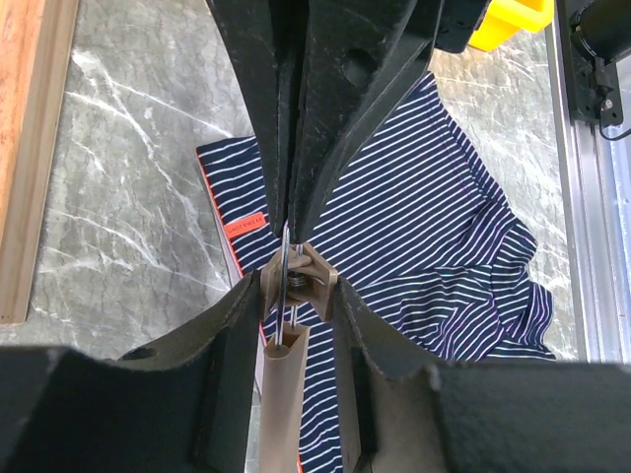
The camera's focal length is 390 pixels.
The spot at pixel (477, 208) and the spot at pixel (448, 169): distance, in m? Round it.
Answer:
Around 0.04m.
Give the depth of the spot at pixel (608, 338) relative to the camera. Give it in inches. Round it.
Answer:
15in.
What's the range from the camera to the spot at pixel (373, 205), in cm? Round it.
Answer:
About 31cm from the camera.
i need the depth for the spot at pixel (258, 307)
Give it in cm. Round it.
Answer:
That's 12cm.
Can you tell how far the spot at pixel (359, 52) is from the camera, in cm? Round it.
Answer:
Approximately 8cm.
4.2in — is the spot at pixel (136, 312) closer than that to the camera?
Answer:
no
